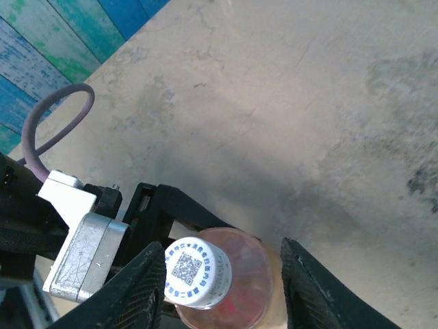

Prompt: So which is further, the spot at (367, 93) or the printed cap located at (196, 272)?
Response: spot at (367, 93)

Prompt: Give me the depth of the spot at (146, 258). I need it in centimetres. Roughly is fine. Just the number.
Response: 8

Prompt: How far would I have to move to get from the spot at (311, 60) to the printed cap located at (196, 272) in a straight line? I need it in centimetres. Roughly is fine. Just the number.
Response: 37

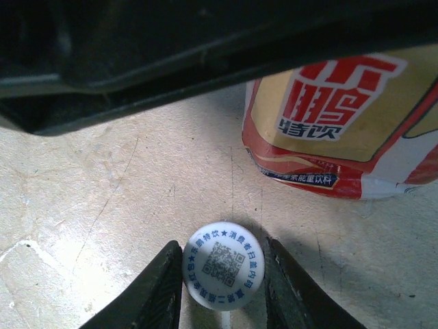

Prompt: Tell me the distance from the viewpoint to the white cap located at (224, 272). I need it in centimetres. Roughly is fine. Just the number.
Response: 9

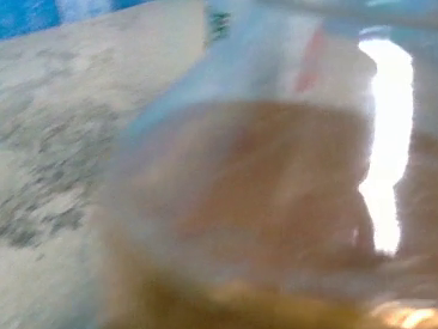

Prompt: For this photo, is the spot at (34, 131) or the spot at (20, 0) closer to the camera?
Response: spot at (34, 131)

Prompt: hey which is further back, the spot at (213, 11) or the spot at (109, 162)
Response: spot at (109, 162)

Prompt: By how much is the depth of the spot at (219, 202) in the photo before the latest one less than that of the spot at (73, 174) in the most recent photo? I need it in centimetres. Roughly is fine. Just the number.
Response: 21

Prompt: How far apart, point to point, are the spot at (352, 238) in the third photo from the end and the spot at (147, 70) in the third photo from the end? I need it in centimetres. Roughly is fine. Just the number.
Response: 44

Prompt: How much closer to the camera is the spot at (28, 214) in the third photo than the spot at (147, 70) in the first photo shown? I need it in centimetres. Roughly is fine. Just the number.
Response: 22

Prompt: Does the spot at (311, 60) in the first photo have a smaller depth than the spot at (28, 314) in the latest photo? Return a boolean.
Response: False

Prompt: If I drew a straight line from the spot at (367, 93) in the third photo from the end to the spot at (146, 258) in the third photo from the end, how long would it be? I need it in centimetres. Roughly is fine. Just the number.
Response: 36

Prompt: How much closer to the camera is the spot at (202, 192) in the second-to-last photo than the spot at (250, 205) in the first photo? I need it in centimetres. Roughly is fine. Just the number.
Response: 21

